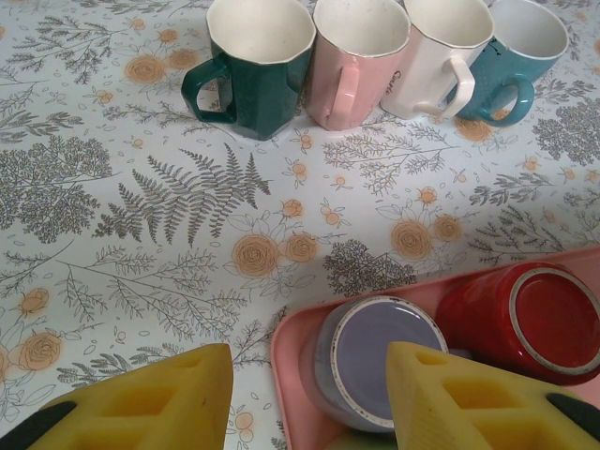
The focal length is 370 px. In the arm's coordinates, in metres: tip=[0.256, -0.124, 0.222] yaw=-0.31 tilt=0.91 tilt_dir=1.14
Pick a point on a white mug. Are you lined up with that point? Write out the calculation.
White mug: pixel (451, 30)
Going straight down, the gripper lands at: (267, 388)
Offset right in the image ≈ 0.158 m
Offset up in the image ≈ 0.304 m
Image right, in the arm's axes = (cos(yaw), sin(yaw)) = (cos(-0.31), sin(-0.31)) = (0.952, -0.305)
Image up, in the arm's axes = (-sin(yaw), cos(yaw)) = (0.305, 0.952)
Move = offset right × image right + offset up × image up = 0.158 × (0.952, -0.305) + 0.304 × (0.305, 0.952) = (0.243, 0.241) m
Target = tip + move = (0.256, -0.124) + (0.243, 0.241) = (0.499, 0.117) m
Distance to move = √(0.243² + 0.241²) = 0.342 m
Lined up (within 0.02 m)? 0.342 ≥ 0.02, so no
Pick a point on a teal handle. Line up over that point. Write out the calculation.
Teal handle: pixel (216, 67)
Going straight down, the gripper lands at: (267, 388)
Offset right in the image ≈ -0.051 m
Offset up in the image ≈ 0.214 m
Image right, in the arm's axes = (cos(yaw), sin(yaw)) = (cos(-0.31), sin(-0.31)) = (0.952, -0.305)
Image up, in the arm's axes = (-sin(yaw), cos(yaw)) = (0.305, 0.952)
Move = offset right × image right + offset up × image up = -0.051 × (0.952, -0.305) + 0.214 × (0.305, 0.952) = (0.017, 0.219) m
Target = tip + move = (0.256, -0.124) + (0.017, 0.219) = (0.273, 0.095) m
Distance to move = √(0.017² + 0.219²) = 0.220 m
Lined up before the move (within 0.02 m)? 0.220 ≥ 0.02, so no
